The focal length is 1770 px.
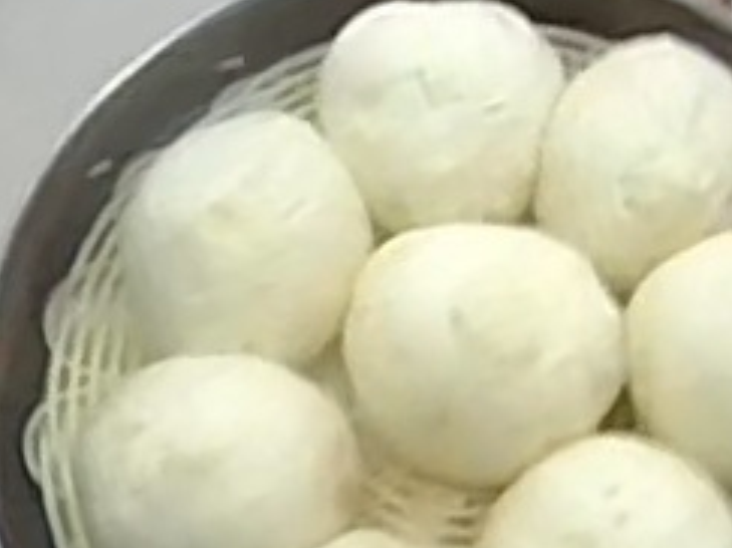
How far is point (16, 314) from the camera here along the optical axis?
14.24 inches

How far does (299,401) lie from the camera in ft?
1.075

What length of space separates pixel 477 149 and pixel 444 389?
52 millimetres

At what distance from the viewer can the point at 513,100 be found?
354 millimetres

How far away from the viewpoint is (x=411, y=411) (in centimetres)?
33.1

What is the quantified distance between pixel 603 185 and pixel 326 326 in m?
0.061

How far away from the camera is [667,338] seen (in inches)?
12.98

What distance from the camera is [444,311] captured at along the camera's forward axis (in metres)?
0.327

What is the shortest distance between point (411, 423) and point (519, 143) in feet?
0.204

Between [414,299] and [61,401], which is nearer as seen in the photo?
[414,299]

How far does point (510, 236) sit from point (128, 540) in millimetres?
93

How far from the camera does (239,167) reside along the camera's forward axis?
0.346m

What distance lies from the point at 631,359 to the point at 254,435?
0.075 m

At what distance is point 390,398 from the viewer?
1.095 ft

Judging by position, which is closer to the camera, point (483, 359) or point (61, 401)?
point (483, 359)

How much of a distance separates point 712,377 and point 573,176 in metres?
0.052

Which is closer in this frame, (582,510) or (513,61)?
(582,510)

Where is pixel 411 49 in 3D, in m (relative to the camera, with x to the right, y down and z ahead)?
(0.009, -0.045, 0.352)

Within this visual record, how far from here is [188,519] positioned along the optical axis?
0.317 metres

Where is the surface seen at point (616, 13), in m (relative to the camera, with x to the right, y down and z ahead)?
(0.054, -0.056, 0.380)

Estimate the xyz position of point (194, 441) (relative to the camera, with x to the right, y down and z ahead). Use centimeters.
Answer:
(-3.1, 3.0, 31.9)
